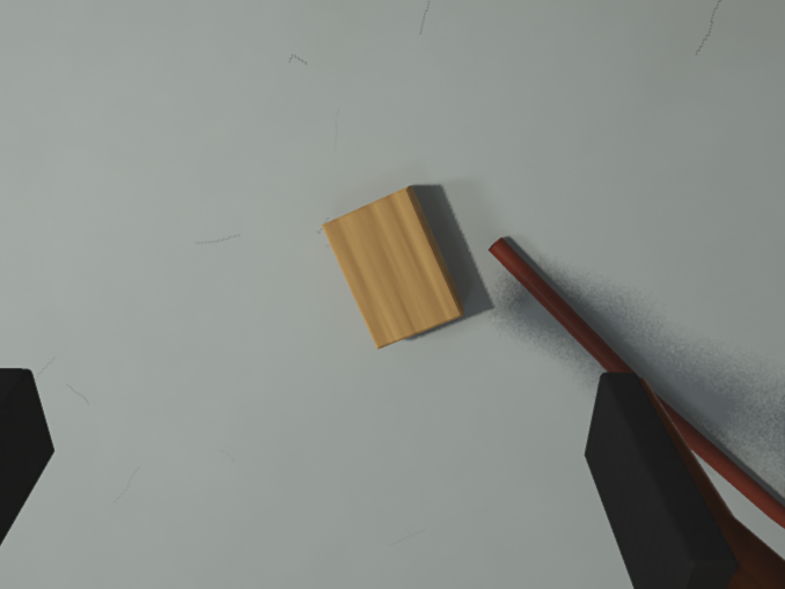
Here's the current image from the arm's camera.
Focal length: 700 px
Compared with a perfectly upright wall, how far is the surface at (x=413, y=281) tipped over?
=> around 90°
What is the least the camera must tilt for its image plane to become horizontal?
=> around 13°
